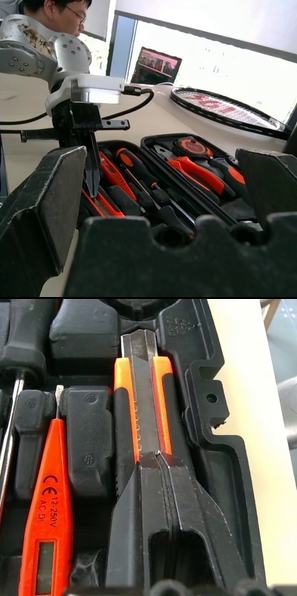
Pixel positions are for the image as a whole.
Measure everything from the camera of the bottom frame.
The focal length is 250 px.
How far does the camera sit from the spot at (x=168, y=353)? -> approx. 12.2 centimeters
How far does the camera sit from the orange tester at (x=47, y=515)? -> approx. 8.9 centimeters
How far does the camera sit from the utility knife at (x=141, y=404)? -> approx. 11.1 centimeters
